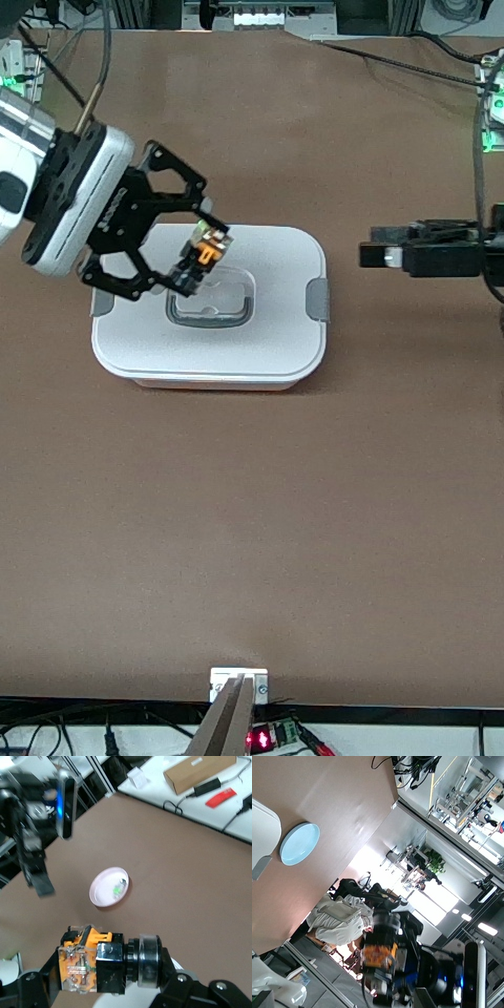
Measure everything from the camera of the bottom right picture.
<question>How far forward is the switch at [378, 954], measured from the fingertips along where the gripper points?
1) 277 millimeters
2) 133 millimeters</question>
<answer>2)</answer>
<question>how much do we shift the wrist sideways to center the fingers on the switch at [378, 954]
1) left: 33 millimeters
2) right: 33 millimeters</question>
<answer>2)</answer>
